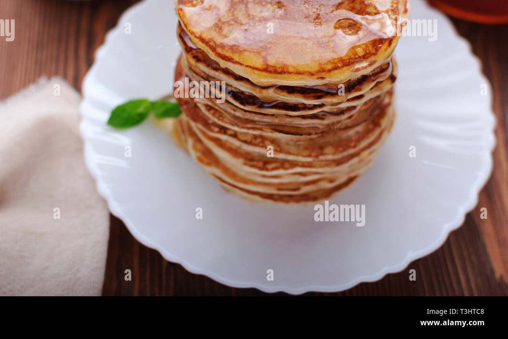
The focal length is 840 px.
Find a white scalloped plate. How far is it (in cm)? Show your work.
Location: (292, 229)
Opposite edges: (86, 161), (487, 176)
Span in pixels = √((487 − 86)² + (176 − 161)²) = 401 px
Actual span ≈ 20.9 cm
Depth = focal length × actual span / span in pixels = 840 × 20.9 / 401 = 43.8 cm
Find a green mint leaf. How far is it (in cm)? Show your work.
Location: (130, 114)
Opposite edges: (107, 123), (150, 104)
Span in pixels = √((150 − 107)² + (123 − 104)²) = 47 px
Actual span ≈ 2.5 cm
Depth = focal length × actual span / span in pixels = 840 × 2.5 / 47 = 44.7 cm
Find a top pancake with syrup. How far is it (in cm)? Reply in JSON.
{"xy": [291, 0], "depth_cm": 38.1}
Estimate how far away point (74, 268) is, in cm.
41.8
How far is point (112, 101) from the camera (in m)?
0.467
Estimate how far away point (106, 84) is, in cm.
47.2
